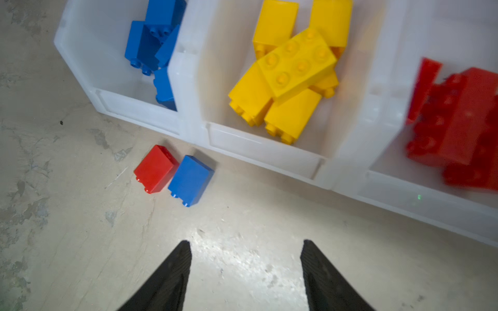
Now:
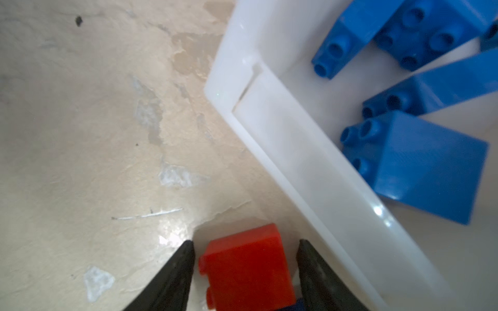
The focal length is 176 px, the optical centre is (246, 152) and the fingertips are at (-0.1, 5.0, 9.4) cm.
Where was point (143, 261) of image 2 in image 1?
[123, 197]
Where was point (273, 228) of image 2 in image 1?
[156, 146]
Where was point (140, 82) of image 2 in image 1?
[91, 128]
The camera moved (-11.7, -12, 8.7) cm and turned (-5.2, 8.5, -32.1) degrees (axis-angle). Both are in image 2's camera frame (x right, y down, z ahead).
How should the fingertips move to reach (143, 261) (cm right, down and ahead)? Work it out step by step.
Match in image 1: (123, 197)
Lens distortion: small
Without the rotation = (123, 197) rotated by (5.2, -8.5, 32.1) degrees = (79, 97)
Disparity in y = 97 - 261 = -164 px
Pixels from centre = 97 - 152 = -55 px
Depth = (focal length * move down - pixels from centre * move ahead) / disparity = (176 * (-12) - (-55) * 8.7) / (-164) = (-2112 - (-478.5)) / (-164) = -1633.5 / (-164) = 10.0 cm
Right of the camera: about -5.8 cm
Down from the camera: about 5.8 cm
Offset = (right, down, depth) - fingertips = (-5.8, 5.8, 10.0) - (-0.1, 5.0, 9.4) = (-5.7, 0.8, 0.6) cm
Between the fingers? no
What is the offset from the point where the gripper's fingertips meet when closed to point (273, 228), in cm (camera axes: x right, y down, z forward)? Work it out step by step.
Match in image 1: (156, 146)
Lens distortion: small
Without the rotation = (156, 146) rotated by (5.2, -8.5, 32.1) degrees = (143, 69)
Disparity in y = 69 - 228 = -159 px
Pixels from centre = 69 - 152 = -83 px
Depth = (focal length * move down - pixels from centre * move ahead) / disparity = (176 * (-12) - (-83) * 8.7) / (-159) = (-2112 - (-722.1)) / (-159) = -1389.9 / (-159) = 8.7 cm
Right of the camera: about 1.3 cm
Down from the camera: about 3.5 cm
Offset = (right, down, depth) - fingertips = (1.3, 3.5, 8.7) - (-0.1, 5.0, 9.4) = (1.4, -1.5, -0.7) cm
Between the fingers? maybe
